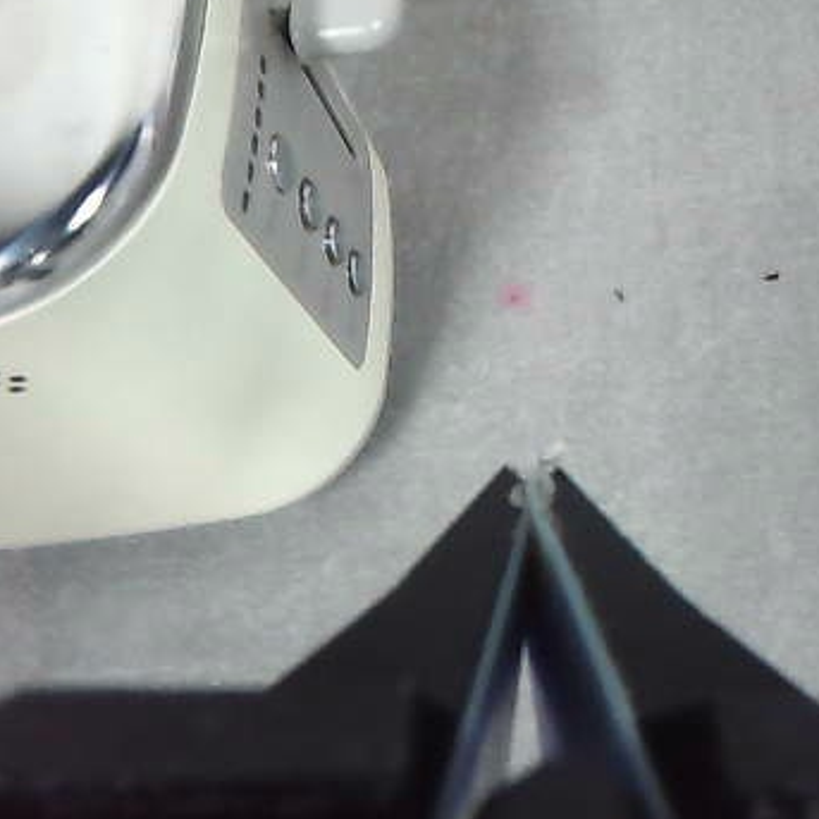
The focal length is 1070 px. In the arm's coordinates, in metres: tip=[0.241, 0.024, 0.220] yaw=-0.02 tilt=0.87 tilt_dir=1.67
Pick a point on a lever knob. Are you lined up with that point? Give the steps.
Lever knob: at (345, 3)
Going straight down, the gripper lands at: (642, 701)
Gap right in the image ≈ -0.064 m
Gap up in the image ≈ 0.152 m
Image right, in the arm's axes = (cos(yaw), sin(yaw)) = (cos(-0.02), sin(-0.02)) = (1.000, -0.020)
Image up, in the arm's axes = (-sin(yaw), cos(yaw)) = (0.020, 1.000)
Move = gap right * image right + gap up * image up = -0.064 * (1.000, -0.020) + 0.152 * (0.020, 1.000) = (-0.061, 0.153) m
Goal = tip + move = (0.241, 0.024) + (-0.061, 0.153) = (0.180, 0.177) m
Distance to move = sqrt((-0.061)^2 + 0.153^2) = 0.165 m
Lined up (within 0.02 m)? 0.165 >= 0.02, so no
